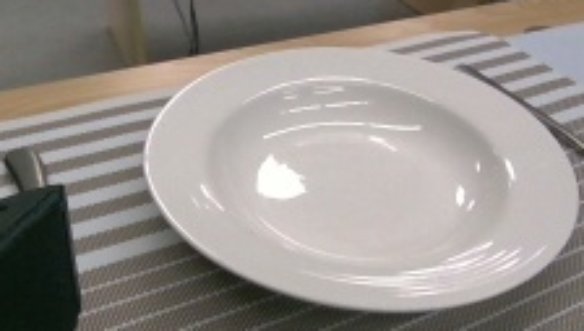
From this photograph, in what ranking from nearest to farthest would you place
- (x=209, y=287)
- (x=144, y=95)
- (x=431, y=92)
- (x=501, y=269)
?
(x=501, y=269) < (x=209, y=287) < (x=431, y=92) < (x=144, y=95)

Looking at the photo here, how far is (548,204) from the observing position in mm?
262

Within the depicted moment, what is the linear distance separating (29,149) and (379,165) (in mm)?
203

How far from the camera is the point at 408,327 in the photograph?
0.792 feet

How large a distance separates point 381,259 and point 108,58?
1783 millimetres

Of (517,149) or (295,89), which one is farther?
(295,89)

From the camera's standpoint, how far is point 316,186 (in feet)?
0.998

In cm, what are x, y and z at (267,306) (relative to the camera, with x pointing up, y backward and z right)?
(-6.2, -24.7, -1.1)

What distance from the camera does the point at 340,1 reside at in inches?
94.15

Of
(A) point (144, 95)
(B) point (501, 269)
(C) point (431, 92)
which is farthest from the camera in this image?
(A) point (144, 95)

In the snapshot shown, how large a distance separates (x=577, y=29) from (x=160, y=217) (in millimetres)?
414

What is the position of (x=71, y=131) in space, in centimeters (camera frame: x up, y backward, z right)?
(2.0, -34.8, -13.5)

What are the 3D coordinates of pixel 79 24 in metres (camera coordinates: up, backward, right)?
(0.504, -2.063, -0.764)

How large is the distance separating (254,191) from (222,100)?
63 mm

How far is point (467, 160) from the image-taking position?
1.030ft

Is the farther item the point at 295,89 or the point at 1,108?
the point at 1,108

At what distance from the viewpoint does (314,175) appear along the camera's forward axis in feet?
1.023

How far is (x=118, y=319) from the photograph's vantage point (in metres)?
0.239

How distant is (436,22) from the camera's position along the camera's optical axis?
1.820 ft

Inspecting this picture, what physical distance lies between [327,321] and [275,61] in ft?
0.578

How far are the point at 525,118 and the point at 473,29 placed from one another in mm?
253

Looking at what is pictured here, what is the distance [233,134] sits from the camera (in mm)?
316

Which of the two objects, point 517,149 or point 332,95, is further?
point 332,95
